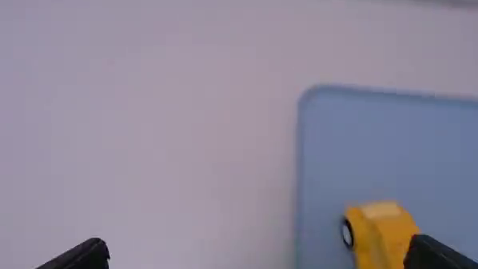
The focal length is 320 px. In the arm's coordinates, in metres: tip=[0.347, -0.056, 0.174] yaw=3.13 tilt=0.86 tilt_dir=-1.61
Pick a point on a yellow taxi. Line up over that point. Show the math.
Yellow taxi: at (381, 244)
Where the gripper would land: (252, 267)
Offset right in the image ≈ 0.103 m
Offset up in the image ≈ 0.015 m
Image right, in the arm's axes = (cos(yaw), sin(yaw)) = (cos(3.13), sin(3.13)) = (-1.000, 0.012)
Image up, in the arm's axes = (-sin(yaw), cos(yaw)) = (-0.012, -1.000)
Move = offset right * image right + offset up * image up = 0.103 * (-1.000, 0.012) + 0.015 * (-0.012, -1.000) = (-0.103, -0.014) m
Target = tip + move = (0.347, -0.056) + (-0.103, -0.014) = (0.244, -0.070) m
Distance to move = sqrt((-0.103)^2 + (-0.014)^2) = 0.104 m
Lined up before moving (within 0.02 m)? 0.104 >= 0.02, so no
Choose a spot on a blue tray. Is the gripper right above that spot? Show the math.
Blue tray: at (352, 137)
Where the gripper would land: (252, 267)
Offset right in the image ≈ 0.110 m
Offset up in the image ≈ 0.133 m
Image right, in the arm's axes = (cos(yaw), sin(yaw)) = (cos(3.13), sin(3.13)) = (-1.000, 0.012)
Image up, in the arm's axes = (-sin(yaw), cos(yaw)) = (-0.012, -1.000)
Move = offset right * image right + offset up * image up = 0.110 * (-1.000, 0.012) + 0.133 * (-0.012, -1.000) = (-0.112, -0.132) m
Target = tip + move = (0.347, -0.056) + (-0.112, -0.132) = (0.235, -0.188) m
Distance to move = sqrt((-0.112)^2 + (-0.132)^2) = 0.173 m
Lined up (within 0.02 m)? 0.173 >= 0.02, so no
